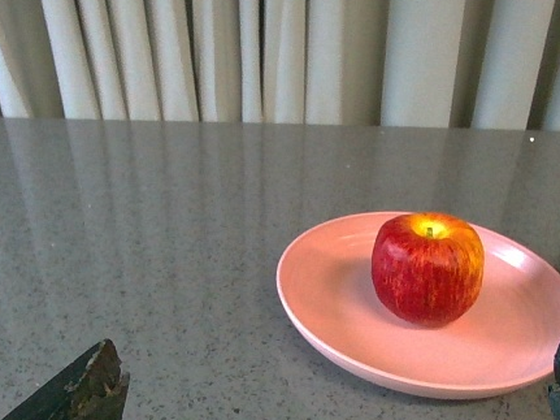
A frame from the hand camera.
How wide is the apple, for grasping purposes? Answer in mm.

approximately 66 mm

how far the apple near (428, 255) from the plate near (496, 350)
Answer in mm.

approximately 77 mm

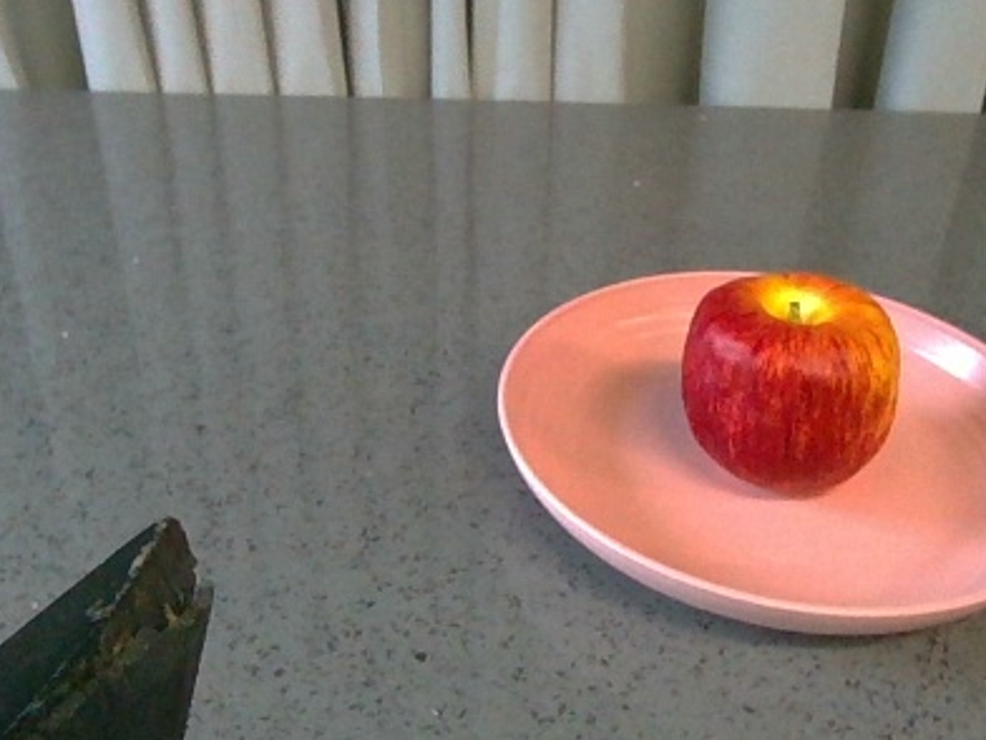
how far the apple near (791, 356) from the plate near (924, 539)
Answer in mm.

approximately 77 mm

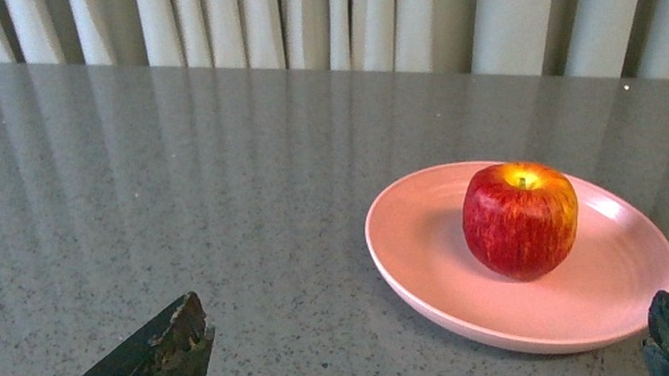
how far the apple near (519, 207) from the plate near (587, 306)
Answer in mm.

approximately 76 mm

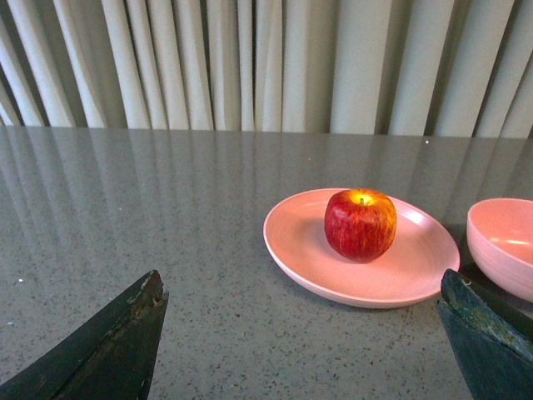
how far the bowl near (500, 222) from the apple near (360, 217)
Answer in mm.

approximately 177 mm

